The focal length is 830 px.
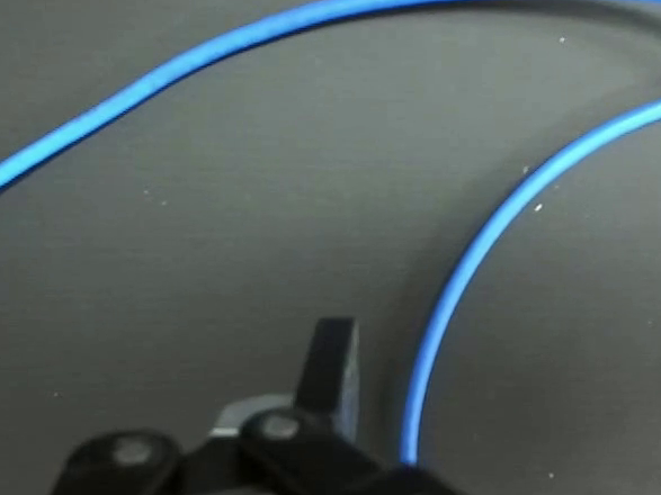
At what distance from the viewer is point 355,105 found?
0.263 meters

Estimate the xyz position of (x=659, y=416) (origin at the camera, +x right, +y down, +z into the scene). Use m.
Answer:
(0.115, 0.060, 0.278)

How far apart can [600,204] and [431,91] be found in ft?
0.218

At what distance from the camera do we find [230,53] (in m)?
0.262

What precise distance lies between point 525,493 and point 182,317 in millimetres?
135

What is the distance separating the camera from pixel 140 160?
0.892 ft

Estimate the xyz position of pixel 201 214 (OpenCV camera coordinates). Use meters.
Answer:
(-0.041, -0.011, 0.274)

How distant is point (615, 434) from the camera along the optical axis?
0.921 feet

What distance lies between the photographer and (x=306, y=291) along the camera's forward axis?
0.278 m

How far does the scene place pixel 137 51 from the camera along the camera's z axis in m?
0.264

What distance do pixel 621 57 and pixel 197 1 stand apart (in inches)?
5.20

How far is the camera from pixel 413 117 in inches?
10.31

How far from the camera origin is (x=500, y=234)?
26.8 centimetres

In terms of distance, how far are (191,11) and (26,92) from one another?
0.058 metres

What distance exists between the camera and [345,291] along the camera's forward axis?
0.277m

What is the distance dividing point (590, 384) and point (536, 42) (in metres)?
0.117

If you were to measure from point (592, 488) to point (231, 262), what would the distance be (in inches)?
5.91

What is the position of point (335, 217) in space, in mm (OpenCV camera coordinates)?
(2, -10, 271)
